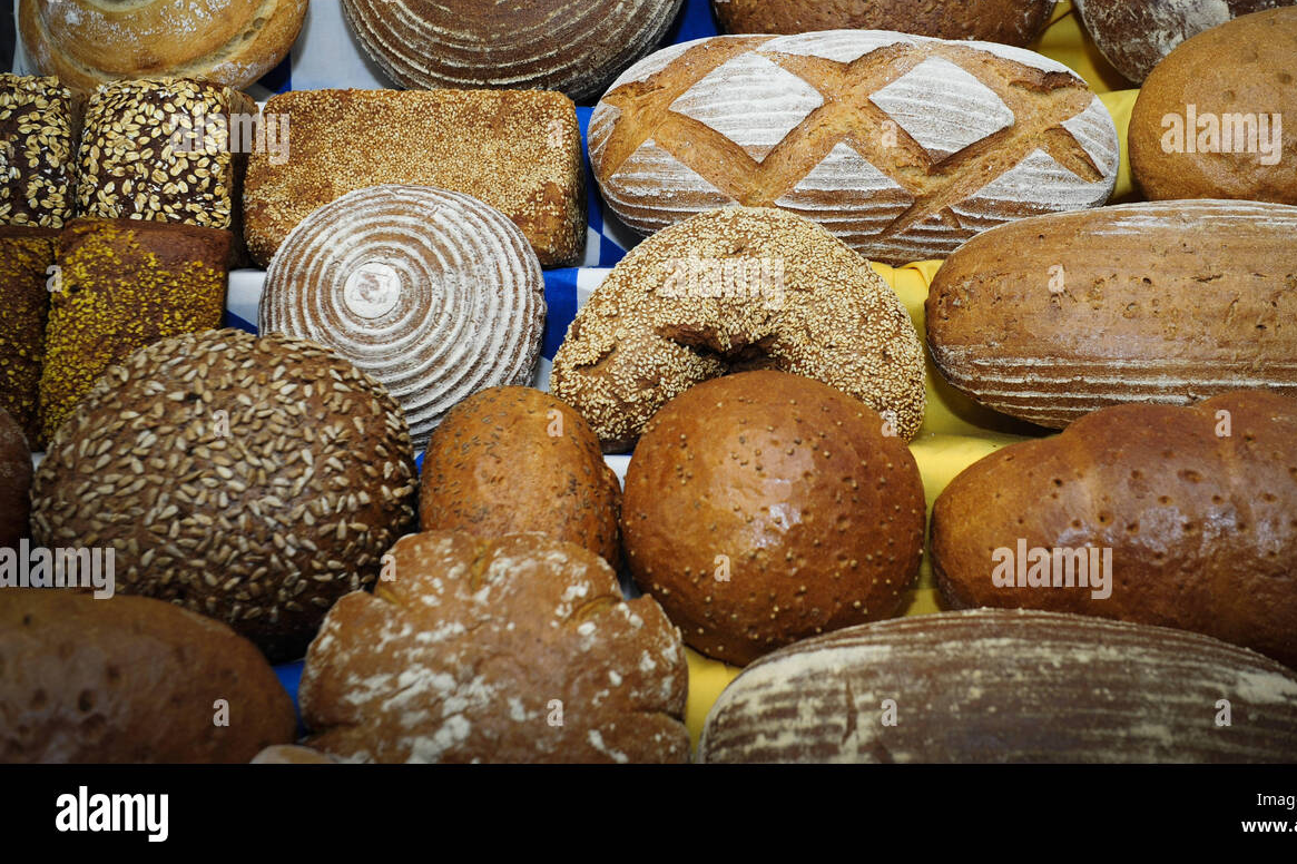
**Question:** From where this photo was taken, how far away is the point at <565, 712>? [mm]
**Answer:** 587 mm

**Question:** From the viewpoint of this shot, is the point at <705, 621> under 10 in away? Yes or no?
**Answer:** No

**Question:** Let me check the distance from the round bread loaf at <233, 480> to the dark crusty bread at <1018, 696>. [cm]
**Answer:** 40.4 cm

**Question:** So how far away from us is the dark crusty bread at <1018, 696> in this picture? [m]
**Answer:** 0.584 m

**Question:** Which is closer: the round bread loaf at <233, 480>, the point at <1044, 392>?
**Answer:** The round bread loaf at <233, 480>

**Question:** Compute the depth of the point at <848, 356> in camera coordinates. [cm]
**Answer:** 79.0 cm

